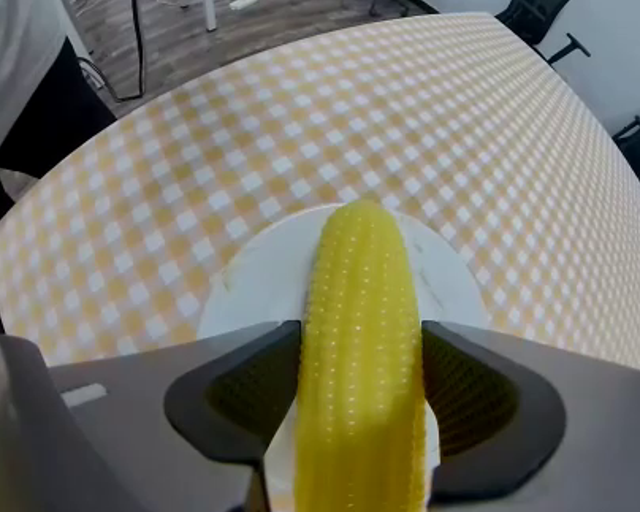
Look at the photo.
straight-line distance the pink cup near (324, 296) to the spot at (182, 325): no pink cup visible
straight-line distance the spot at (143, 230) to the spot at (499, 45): 49.5 centimetres
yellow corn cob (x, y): (363, 265)
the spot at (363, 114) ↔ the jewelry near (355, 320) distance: not in view
